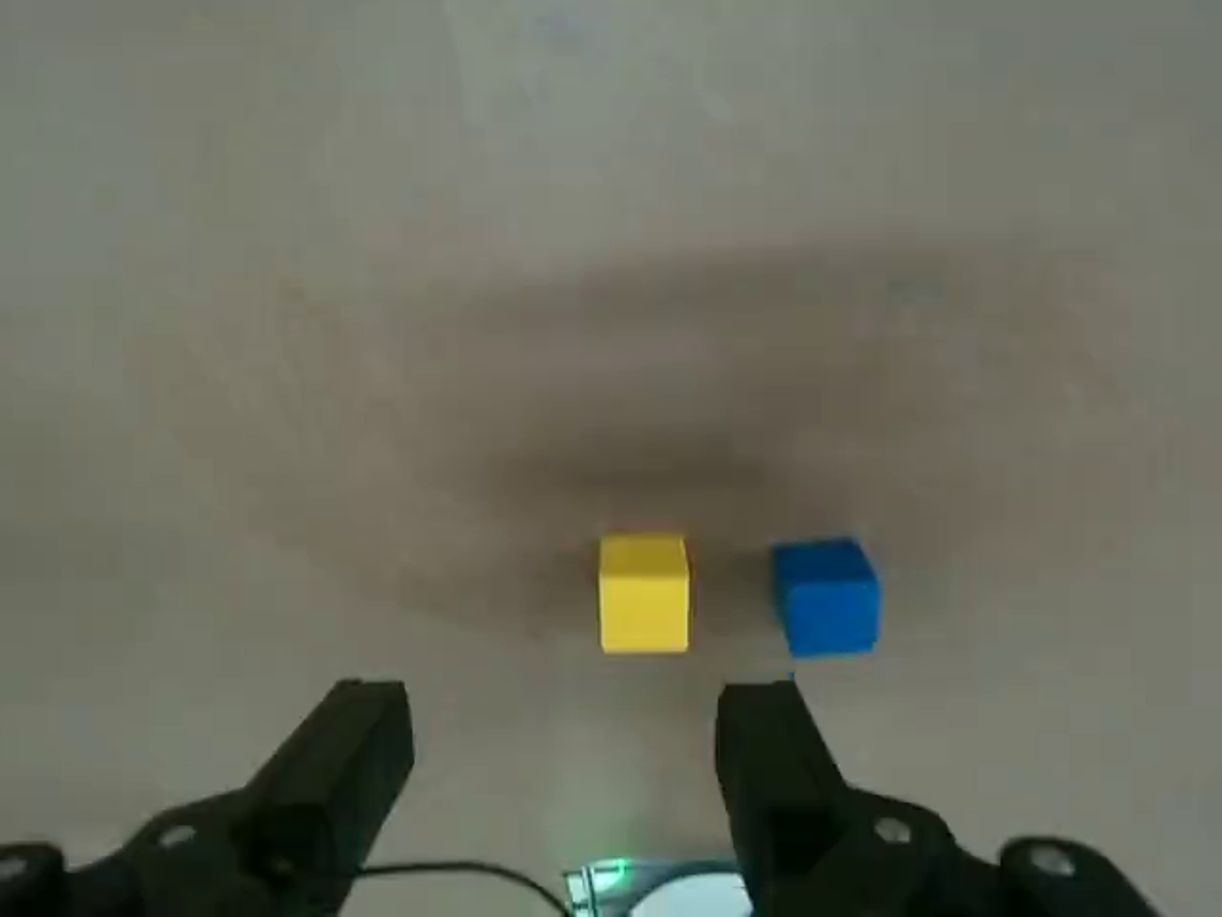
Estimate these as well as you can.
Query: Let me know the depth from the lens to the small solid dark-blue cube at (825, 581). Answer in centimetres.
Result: 40.8cm
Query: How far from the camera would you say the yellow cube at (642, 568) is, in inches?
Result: 16.3in
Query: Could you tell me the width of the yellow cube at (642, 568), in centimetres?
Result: 4.8cm
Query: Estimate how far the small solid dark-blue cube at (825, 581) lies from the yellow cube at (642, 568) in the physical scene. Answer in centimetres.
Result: 10.2cm
